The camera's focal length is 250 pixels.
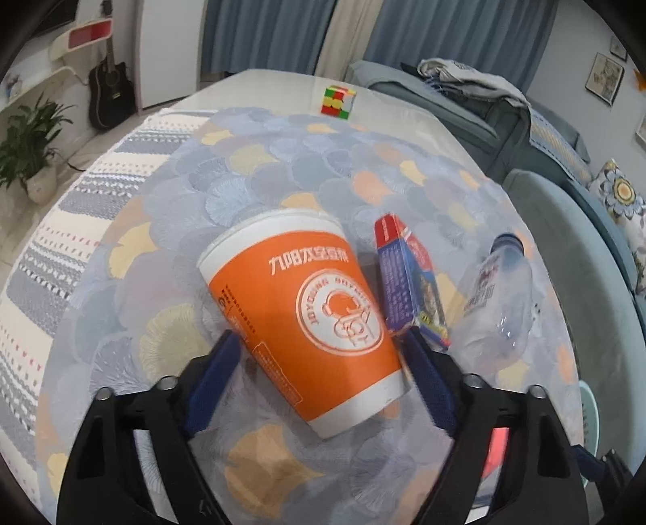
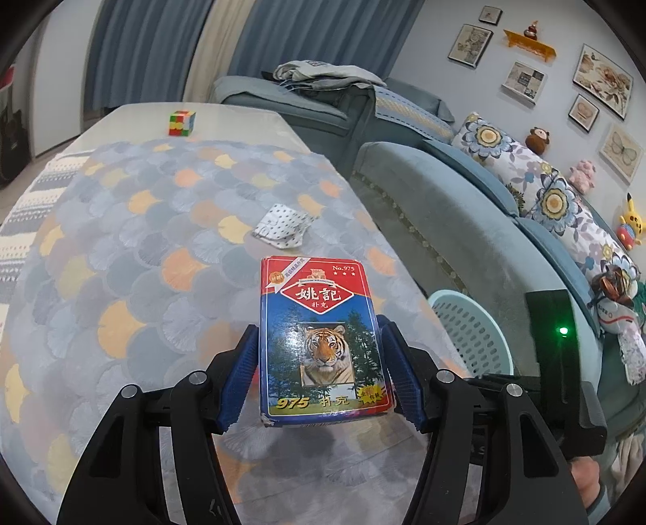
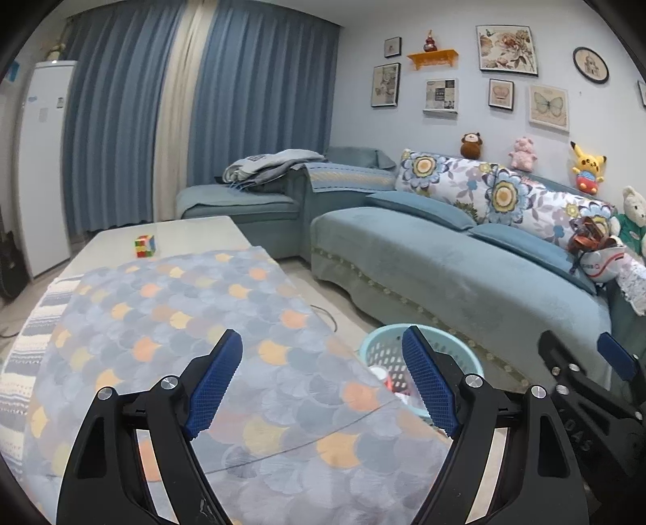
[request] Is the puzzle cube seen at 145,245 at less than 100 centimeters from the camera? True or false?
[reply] True.
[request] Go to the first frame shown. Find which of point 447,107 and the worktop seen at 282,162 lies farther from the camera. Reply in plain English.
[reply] Of point 447,107 and the worktop seen at 282,162, the one with the larger depth is point 447,107.
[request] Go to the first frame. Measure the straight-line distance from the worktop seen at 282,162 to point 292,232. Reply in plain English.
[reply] distance from the worktop seen at 282,162 to point 292,232 is roughly 15.6 centimeters
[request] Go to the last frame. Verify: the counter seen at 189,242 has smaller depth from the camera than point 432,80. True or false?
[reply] True.
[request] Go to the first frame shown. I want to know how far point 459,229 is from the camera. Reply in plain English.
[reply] The depth of point 459,229 is 26.0 centimeters.
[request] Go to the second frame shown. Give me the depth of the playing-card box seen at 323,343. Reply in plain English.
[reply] The playing-card box seen at 323,343 sits 11.0 centimeters from the camera.
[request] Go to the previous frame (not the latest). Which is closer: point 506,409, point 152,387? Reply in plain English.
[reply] Checking point 506,409 against point 152,387, the one with less depth is point 506,409.
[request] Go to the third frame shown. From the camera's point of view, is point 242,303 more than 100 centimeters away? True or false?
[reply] False.
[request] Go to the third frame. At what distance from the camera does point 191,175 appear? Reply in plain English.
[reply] The distance between the lens and point 191,175 is 194.1 centimeters.
